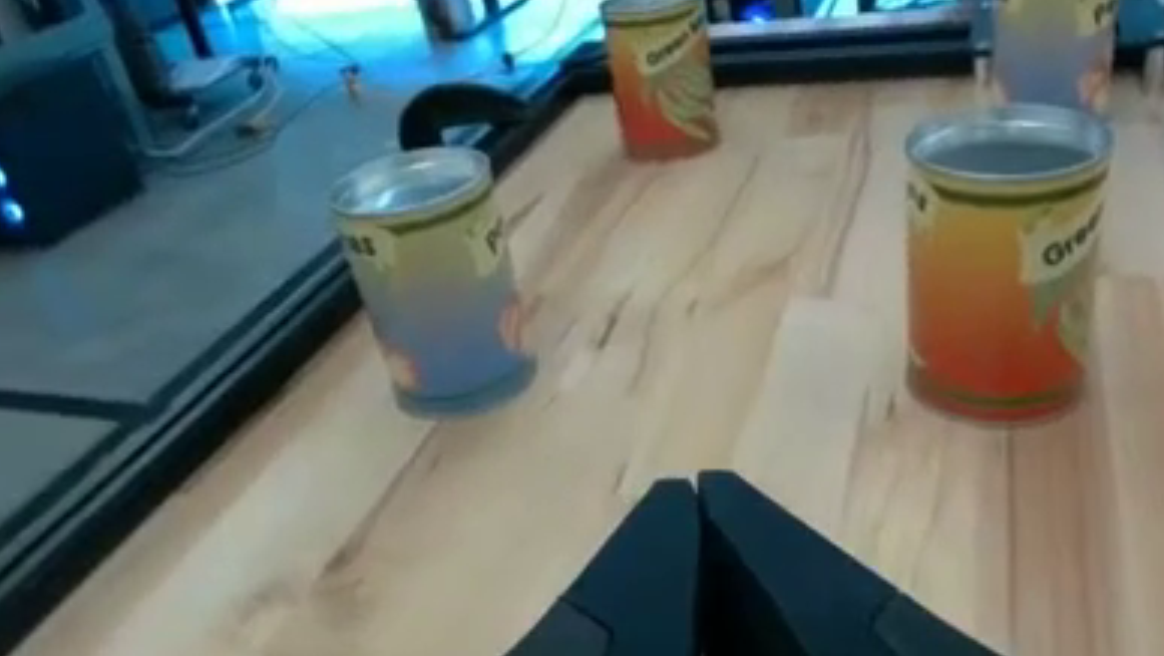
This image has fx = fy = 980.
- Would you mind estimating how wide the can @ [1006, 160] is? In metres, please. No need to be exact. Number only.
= 0.06
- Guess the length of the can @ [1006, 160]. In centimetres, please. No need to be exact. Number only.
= 11
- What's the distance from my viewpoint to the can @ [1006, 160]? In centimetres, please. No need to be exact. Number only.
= 32
